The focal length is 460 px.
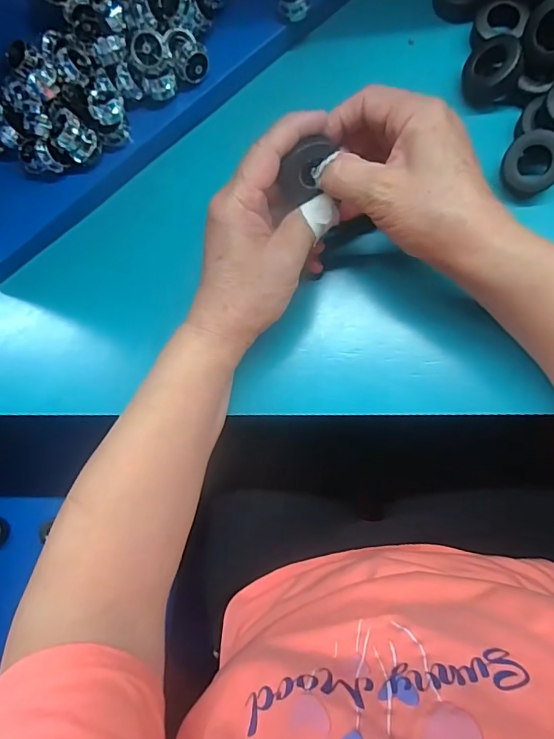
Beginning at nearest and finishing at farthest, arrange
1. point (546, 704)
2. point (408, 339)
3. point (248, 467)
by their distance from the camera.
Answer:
point (546, 704)
point (408, 339)
point (248, 467)

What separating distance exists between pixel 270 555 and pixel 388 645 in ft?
0.895

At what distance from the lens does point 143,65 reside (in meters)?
0.343

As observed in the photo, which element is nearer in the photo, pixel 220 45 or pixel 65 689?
pixel 65 689

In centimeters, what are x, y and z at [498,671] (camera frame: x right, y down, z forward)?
(11.4, 15.6, 22.7)

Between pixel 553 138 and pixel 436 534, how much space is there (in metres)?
0.396

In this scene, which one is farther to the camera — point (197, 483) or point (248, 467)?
point (248, 467)

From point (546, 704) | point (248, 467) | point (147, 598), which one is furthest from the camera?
point (248, 467)

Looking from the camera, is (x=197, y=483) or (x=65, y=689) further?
(x=197, y=483)

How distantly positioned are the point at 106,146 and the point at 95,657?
0.338 metres

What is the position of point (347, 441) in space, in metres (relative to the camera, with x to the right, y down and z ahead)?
(0.088, 0.090, 0.563)

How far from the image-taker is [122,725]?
0.222 m

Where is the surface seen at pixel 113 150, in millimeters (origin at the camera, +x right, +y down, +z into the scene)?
(-122, -163, 358)

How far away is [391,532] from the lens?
524mm

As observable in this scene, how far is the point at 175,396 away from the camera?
28.2cm

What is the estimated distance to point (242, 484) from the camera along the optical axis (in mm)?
561

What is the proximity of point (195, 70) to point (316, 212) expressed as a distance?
15.5cm

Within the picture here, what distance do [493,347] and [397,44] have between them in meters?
0.248

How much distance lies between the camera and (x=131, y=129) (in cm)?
35.9

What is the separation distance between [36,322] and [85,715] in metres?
0.269

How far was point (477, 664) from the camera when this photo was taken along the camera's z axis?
235 millimetres

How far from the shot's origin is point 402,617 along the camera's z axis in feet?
0.939

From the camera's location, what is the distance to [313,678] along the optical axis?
24.1cm
